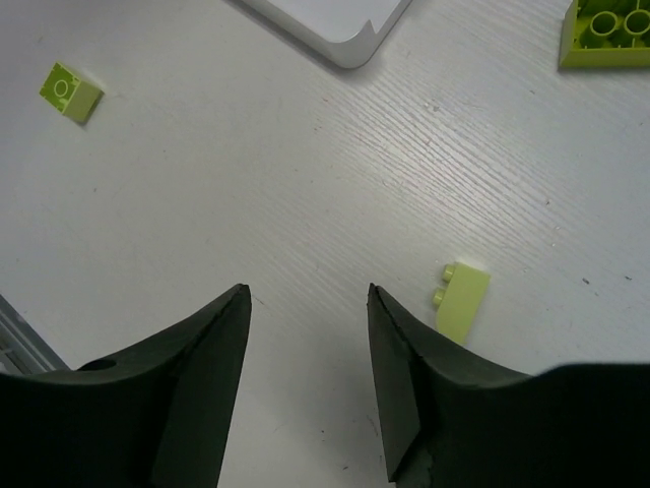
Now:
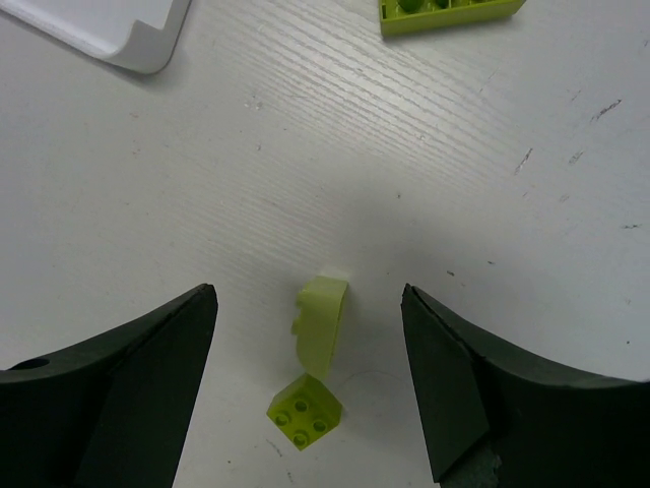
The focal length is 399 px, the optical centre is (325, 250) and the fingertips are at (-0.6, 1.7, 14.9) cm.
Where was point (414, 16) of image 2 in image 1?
[597, 50]
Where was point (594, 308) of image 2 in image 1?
out of view
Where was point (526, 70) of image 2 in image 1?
out of view
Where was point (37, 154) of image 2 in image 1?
[230, 117]
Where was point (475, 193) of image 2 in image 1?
[622, 212]
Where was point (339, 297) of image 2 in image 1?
[480, 286]
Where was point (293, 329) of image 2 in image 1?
[432, 307]
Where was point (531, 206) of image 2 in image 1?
out of view
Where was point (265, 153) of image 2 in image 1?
[431, 147]
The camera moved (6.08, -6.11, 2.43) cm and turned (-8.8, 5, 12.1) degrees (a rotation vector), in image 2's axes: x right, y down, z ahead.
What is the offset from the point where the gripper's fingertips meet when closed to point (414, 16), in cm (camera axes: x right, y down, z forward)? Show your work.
Same point in image 1: (597, 50)
Lens distortion: small
With the camera's turn undone = (597, 50) rotated by (8.8, -5, -12.1) degrees = (518, -74)
Shift in x = 518 - 414 = 104 px
Pixels from centre = 518 - 325 = 193 px
Depth = (focal length * move right - pixels from centre * move ahead) / shift = (399 * 6.08 - 193 * 2.43) / 104 = (2425.92 - 468.99) / 104 = 1956.93 / 104 = 18.8 cm
Right of the camera = (x - centre x) * depth / focal length = (414 - 325) * 18.8 / 399 = 4.2 cm
Down from the camera = (y - centre y) * depth / focal length = (16 - 250) * 18.8 / 399 = -11.0 cm
Offset = (right, down, depth) - fingertips = (4.2, -11.0, 18.8) - (-0.6, 1.7, 14.9) = (4.8, -12.7, 3.9) cm
Would the fingertips close on that exact spot? no
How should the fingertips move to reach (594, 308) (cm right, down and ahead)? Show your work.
Same point in image 1: out of view, so can't triangulate
Depth by eye ≈ 21.1 cm
Right of the camera ≈ 14.4 cm
Down from the camera ≈ 3.1 cm
Offset = (right, down, depth) - fingertips = (14.4, 3.1, 21.1) - (-0.6, 1.7, 14.9) = (15.0, 1.4, 6.2) cm
Would the fingertips close on that exact spot? no
